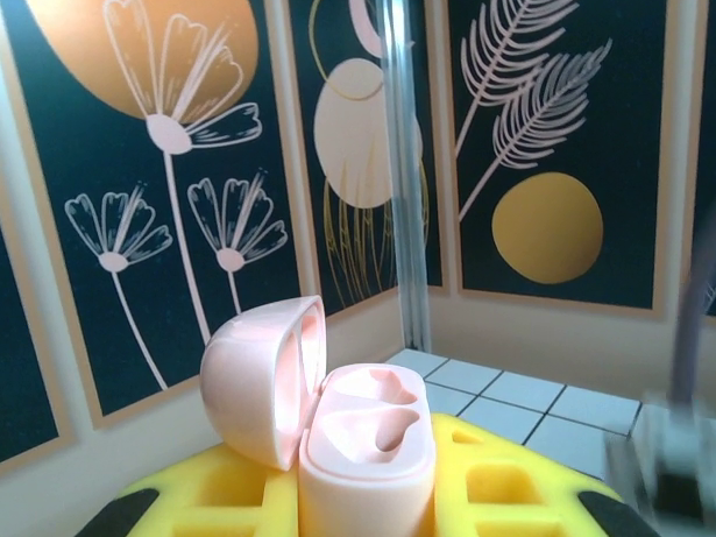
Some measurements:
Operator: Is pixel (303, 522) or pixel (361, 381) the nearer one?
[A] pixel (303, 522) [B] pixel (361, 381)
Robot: A
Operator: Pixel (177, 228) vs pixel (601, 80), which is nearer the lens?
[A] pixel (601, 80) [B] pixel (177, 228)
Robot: B
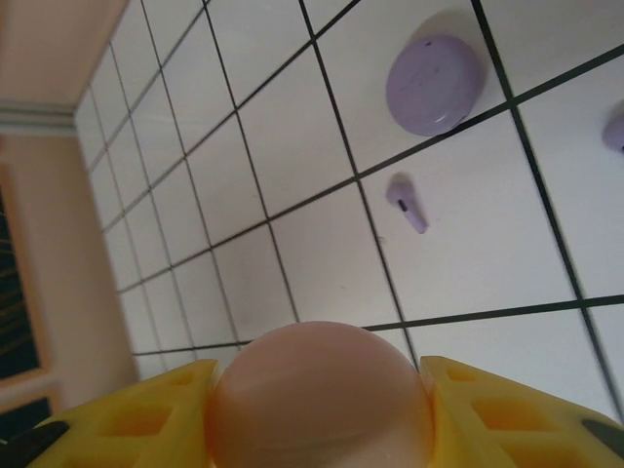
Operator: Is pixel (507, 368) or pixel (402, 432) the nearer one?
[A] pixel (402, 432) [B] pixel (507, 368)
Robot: A
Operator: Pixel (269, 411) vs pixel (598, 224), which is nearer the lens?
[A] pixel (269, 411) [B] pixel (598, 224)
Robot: A
